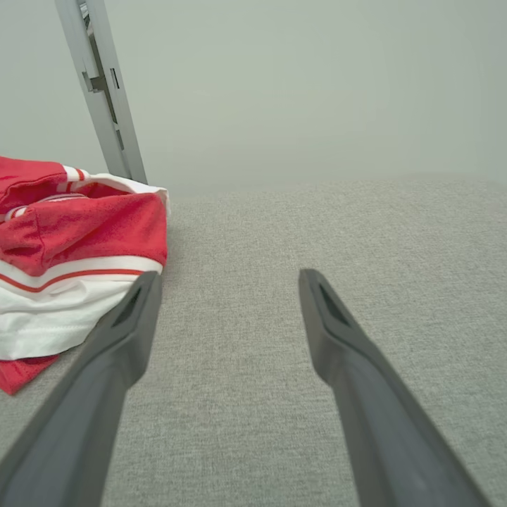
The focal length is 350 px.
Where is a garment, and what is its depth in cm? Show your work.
Location: (63, 226)
Edges: (15, 359), (58, 163)
Span in pixels = √((58 − 15)² + (359 − 163)²) = 201 px
Actual span ≈ 13.2 cm
Distance = focal length × actual span / span in pixels = 350 × 13.2 / 201 = 23.0 cm
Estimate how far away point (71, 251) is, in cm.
23.0
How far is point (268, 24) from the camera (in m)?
0.596
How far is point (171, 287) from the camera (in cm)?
27.9
